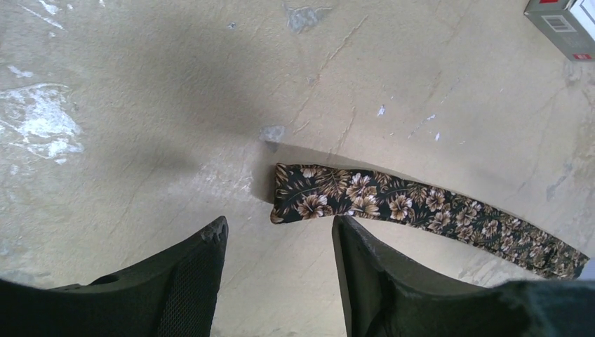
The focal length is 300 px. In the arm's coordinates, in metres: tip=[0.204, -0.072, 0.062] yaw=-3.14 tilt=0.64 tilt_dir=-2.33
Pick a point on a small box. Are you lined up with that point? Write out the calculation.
Small box: at (563, 17)
Spot straight below the gripper: (251, 181)
Offset right in the image ~ 0.248 m
Offset up in the image ~ 0.105 m
Image right, in the arm's axes = (cos(yaw), sin(yaw)) = (cos(-3.14), sin(-3.14)) = (-1.000, -0.002)
Image up, in the arm's axes = (-sin(yaw), cos(yaw)) = (0.002, -1.000)
Move = offset right * image right + offset up * image up = 0.248 * (-1.000, -0.002) + 0.105 * (0.002, -1.000) = (-0.248, -0.105) m
Goal = tip + move = (0.204, -0.072) + (-0.248, -0.105) = (-0.044, -0.177) m
Distance to move = sqrt((-0.248)**2 + (-0.105)**2) = 0.269 m
Lined up (within 0.02 m)? 0.269 >= 0.02, so no
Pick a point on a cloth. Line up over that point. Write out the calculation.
Cloth: at (318, 191)
Spot straight below the gripper: (251, 181)
Offset right in the image ~ 0.040 m
Offset up in the image ~ -0.007 m
Image right, in the arm's axes = (cos(yaw), sin(yaw)) = (cos(-3.14), sin(-3.14)) = (-1.000, -0.002)
Image up, in the arm's axes = (-sin(yaw), cos(yaw)) = (0.002, -1.000)
Move = offset right * image right + offset up * image up = 0.040 * (-1.000, -0.002) + (-0.007) * (0.002, -1.000) = (-0.040, 0.007) m
Goal = tip + move = (0.204, -0.072) + (-0.040, 0.007) = (0.164, -0.065) m
Distance to move = sqrt((-0.040)**2 + 0.007**2) = 0.041 m
Lined up before moving (within 0.02 m)? 0.041 >= 0.02, so no
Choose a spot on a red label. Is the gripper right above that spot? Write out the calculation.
Red label: at (581, 56)
Spot straight below the gripper: (251, 181)
Offset right in the image ~ 0.327 m
Offset up in the image ~ 0.076 m
Image right, in the arm's axes = (cos(yaw), sin(yaw)) = (cos(-3.14), sin(-3.14)) = (-1.000, -0.002)
Image up, in the arm's axes = (-sin(yaw), cos(yaw)) = (0.002, -1.000)
Move = offset right * image right + offset up * image up = 0.327 * (-1.000, -0.002) + 0.076 * (0.002, -1.000) = (-0.327, -0.077) m
Goal = tip + move = (0.204, -0.072) + (-0.327, -0.077) = (-0.123, -0.149) m
Distance to move = sqrt((-0.327)**2 + (-0.077)**2) = 0.336 m
Lined up (within 0.02 m)? 0.336 >= 0.02, so no
